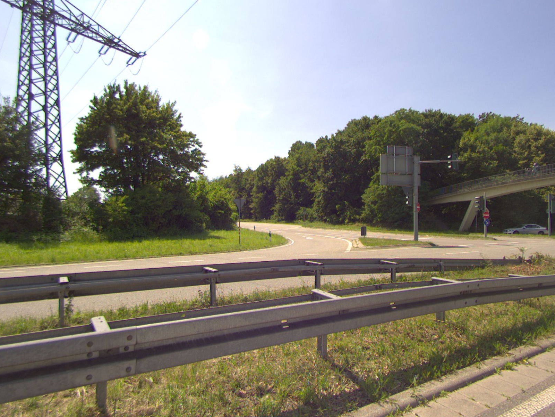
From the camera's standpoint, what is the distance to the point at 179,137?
85.8 feet

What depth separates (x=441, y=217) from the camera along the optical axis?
55.0 meters

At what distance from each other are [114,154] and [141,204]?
17.9 ft

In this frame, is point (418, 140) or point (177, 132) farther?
point (418, 140)

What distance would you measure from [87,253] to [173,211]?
9.64 m

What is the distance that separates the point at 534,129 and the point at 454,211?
15.7 metres

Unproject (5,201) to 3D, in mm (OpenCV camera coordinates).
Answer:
(-16974, -455, 20663)

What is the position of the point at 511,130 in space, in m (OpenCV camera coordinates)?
(37.45, -11.98, 56.33)

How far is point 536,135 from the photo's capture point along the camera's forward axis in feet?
172

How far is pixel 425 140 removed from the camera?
186ft

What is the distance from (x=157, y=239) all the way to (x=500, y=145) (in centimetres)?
5511

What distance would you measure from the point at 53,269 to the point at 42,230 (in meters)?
11.2

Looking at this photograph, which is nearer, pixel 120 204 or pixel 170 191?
pixel 120 204

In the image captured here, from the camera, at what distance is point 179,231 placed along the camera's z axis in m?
24.2

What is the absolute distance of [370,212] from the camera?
58127mm

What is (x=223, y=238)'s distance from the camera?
72.1 feet

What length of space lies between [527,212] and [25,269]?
57125 millimetres

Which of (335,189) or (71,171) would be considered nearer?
(71,171)

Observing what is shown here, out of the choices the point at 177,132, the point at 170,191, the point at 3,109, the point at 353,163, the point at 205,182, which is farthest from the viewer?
the point at 353,163

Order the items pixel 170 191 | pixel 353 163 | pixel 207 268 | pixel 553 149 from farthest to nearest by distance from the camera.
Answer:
1. pixel 353 163
2. pixel 553 149
3. pixel 170 191
4. pixel 207 268

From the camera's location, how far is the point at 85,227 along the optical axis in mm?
19843

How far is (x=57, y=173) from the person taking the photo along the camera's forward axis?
26446mm

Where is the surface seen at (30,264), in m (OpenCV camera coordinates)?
(-8.62, 1.88, 11.59)
